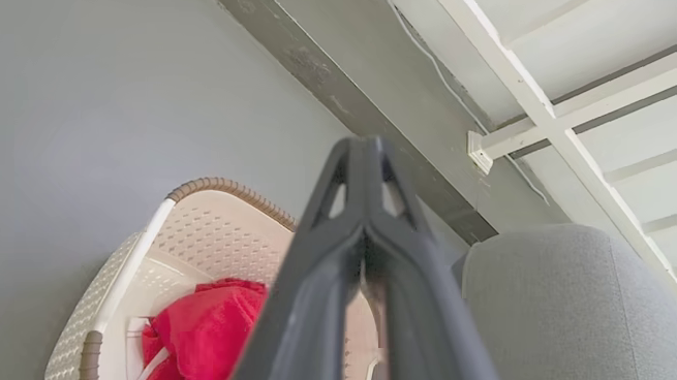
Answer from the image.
Relative to the camera, point (616,50) sits at a depth of 41.5 inches.
Of the pair point (462,146) and point (142,43), the one farther out is point (462,146).
As for point (50,92) and point (247,69), the farther away is point (247,69).
The camera's distance to point (614,324) comes out to 23.6 inches.
